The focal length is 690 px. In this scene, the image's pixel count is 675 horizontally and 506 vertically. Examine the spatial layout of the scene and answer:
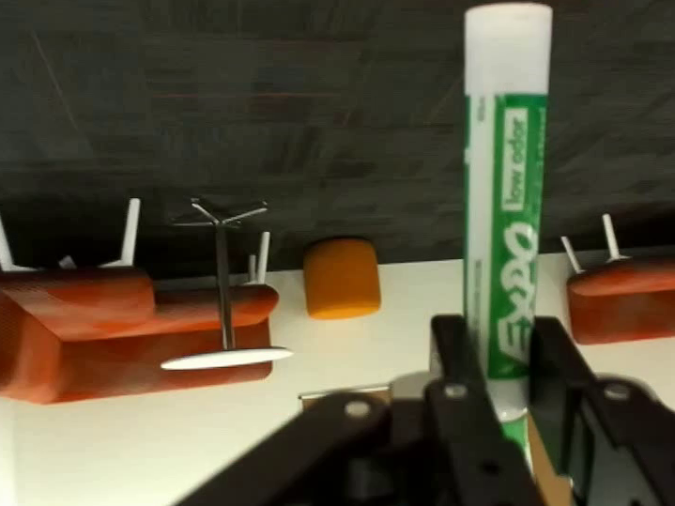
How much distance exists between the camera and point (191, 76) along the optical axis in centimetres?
207.7

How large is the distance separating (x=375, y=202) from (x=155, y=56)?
5.314ft

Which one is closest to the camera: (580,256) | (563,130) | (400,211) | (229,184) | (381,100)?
(381,100)

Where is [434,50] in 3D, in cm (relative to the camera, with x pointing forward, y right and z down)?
(203.2, 28.4, -59.1)

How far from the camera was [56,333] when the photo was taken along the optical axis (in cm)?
350.3

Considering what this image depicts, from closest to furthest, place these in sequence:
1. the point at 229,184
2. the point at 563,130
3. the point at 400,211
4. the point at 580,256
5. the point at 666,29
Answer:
the point at 666,29 → the point at 563,130 → the point at 229,184 → the point at 400,211 → the point at 580,256

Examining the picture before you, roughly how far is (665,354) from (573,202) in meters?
1.640

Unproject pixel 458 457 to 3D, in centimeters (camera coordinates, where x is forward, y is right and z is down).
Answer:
(9.8, 1.8, 3.0)

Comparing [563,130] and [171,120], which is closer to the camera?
[171,120]

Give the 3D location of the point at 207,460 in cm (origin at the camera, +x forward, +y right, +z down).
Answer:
(402.7, -75.7, 121.9)

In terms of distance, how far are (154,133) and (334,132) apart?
0.632 m

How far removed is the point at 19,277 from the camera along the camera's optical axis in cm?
312.8

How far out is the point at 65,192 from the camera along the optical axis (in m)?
2.919

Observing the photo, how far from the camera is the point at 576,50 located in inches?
82.64

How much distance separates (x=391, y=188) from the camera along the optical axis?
322.9 cm

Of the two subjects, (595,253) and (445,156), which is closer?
(445,156)

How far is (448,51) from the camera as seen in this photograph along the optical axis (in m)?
2.038

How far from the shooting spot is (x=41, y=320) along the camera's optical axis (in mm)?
3283

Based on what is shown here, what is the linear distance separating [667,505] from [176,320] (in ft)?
12.127

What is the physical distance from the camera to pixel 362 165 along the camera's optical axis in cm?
289.8

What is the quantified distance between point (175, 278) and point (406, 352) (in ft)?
5.099

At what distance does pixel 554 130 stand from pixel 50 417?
3131mm

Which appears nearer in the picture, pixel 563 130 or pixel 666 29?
pixel 666 29
